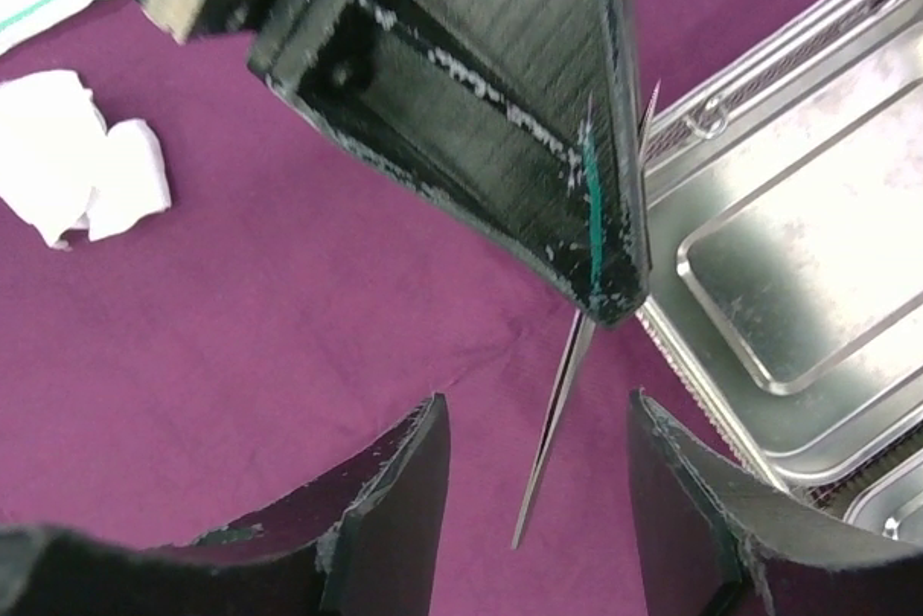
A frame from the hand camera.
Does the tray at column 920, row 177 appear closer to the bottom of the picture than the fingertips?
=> no
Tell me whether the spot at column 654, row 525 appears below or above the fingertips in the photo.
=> below
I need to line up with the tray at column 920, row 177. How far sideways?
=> right 193 mm
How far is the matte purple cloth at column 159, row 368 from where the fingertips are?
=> 282 mm
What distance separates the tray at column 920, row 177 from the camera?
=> 333 mm
